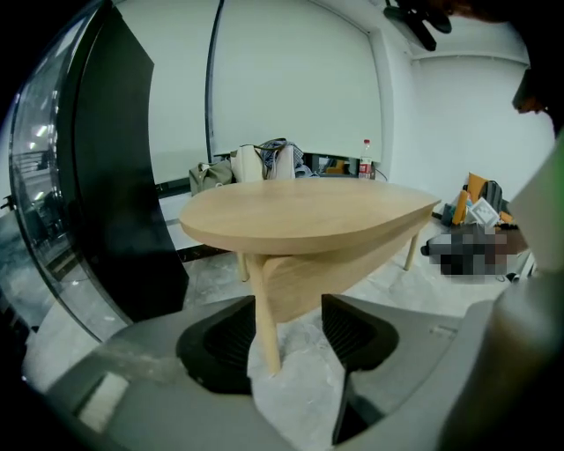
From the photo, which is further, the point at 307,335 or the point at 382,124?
the point at 382,124

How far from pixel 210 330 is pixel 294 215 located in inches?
4.87

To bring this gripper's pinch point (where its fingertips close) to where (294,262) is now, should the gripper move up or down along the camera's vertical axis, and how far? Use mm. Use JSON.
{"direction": "up", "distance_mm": 22}

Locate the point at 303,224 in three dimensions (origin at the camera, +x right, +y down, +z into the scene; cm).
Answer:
(1.7, -0.3, 12.3)

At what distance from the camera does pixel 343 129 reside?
1017mm

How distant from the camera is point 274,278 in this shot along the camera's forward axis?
4.51 inches

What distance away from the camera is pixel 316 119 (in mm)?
919

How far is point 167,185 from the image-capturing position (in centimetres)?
78.5

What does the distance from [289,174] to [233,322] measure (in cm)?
75.9

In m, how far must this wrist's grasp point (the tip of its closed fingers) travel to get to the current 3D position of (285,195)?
0.162

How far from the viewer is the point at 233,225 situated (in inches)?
4.83

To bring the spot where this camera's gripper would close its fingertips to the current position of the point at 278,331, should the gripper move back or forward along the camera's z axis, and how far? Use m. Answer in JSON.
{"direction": "forward", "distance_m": 0.282}

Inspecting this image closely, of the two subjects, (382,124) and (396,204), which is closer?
(396,204)

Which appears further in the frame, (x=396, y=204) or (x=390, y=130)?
(x=390, y=130)

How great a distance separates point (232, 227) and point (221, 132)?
3.333 feet

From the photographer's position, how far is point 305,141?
979mm

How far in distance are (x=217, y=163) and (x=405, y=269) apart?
126.7 cm

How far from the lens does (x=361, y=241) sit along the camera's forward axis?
0.381ft

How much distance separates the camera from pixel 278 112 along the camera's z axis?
820mm

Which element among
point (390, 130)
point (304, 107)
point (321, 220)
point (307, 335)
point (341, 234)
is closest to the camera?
point (341, 234)

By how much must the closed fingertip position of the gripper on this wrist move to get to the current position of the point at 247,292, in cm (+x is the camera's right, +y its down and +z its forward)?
(-18.0, 24.6, 45.0)

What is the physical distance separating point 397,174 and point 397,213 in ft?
5.992

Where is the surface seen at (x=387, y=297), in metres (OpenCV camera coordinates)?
(0.461, 0.316, 0.472)

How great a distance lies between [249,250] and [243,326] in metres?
0.058

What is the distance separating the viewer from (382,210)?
6.30 inches

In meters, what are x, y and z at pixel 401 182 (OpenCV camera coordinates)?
(1.562, -0.601, 1.403)

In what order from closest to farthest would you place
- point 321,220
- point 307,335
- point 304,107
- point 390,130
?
point 321,220, point 307,335, point 304,107, point 390,130
